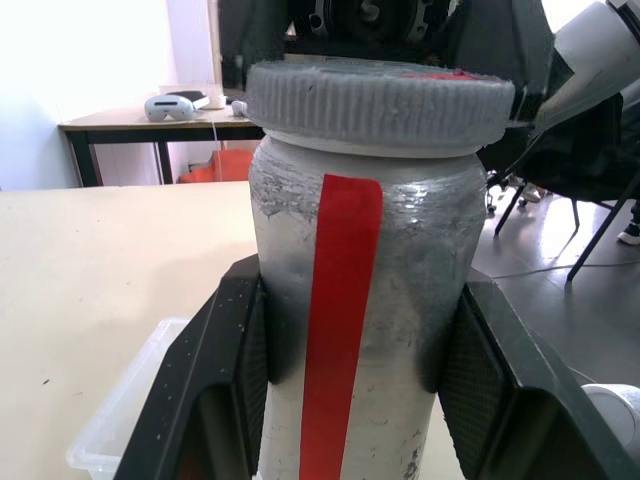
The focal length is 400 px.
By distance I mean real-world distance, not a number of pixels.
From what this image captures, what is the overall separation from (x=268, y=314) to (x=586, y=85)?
277 mm

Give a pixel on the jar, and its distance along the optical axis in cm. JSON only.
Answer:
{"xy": [354, 330], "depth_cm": 6.8}

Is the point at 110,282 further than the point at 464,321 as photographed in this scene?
Yes

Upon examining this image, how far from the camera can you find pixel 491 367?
0.204 ft

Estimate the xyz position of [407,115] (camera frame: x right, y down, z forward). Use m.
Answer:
(0.013, -0.018, 0.057)

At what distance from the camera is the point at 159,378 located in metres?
0.062

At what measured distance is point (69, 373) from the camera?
0.268 m

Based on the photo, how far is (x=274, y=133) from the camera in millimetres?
66

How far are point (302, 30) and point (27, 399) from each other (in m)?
0.274

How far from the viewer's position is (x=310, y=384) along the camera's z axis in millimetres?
75

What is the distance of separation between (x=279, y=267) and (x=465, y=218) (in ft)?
0.109

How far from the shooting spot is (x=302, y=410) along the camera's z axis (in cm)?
8.0

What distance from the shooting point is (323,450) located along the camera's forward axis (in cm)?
8.2

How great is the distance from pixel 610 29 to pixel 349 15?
0.208m

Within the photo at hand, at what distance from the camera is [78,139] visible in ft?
3.839

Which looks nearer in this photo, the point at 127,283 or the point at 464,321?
the point at 464,321

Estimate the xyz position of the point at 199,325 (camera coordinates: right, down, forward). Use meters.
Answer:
(-0.021, 0.015, 0.067)

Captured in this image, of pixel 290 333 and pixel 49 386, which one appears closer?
pixel 290 333
